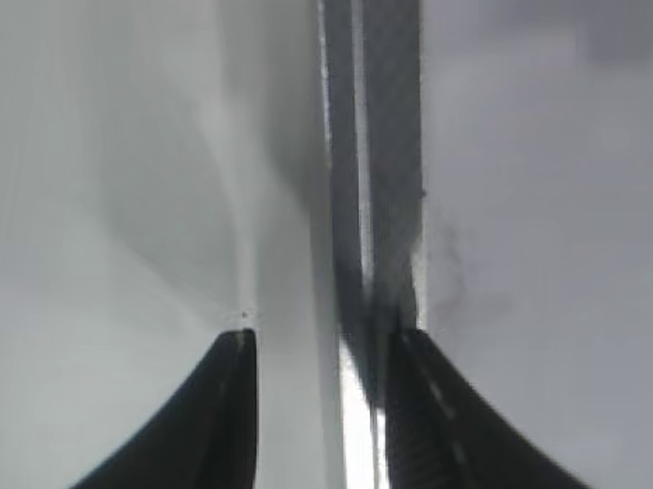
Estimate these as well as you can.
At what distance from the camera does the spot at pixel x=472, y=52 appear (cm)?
11.7 cm.
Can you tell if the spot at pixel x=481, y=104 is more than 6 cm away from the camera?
yes
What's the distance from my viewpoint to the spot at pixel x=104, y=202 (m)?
0.124 m, roughly.
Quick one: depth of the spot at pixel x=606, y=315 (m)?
Around 0.137 m.
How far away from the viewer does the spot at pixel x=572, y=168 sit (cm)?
About 12.5 cm from the camera.
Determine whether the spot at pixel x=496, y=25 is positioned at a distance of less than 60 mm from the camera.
no
